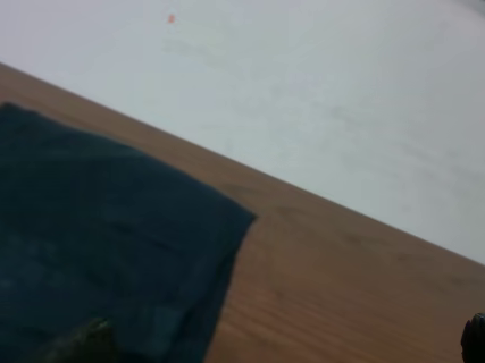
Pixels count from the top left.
The garment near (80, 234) appears at a camera distance of 28.0 cm.
Relative to my fingers, the garment is on my left.
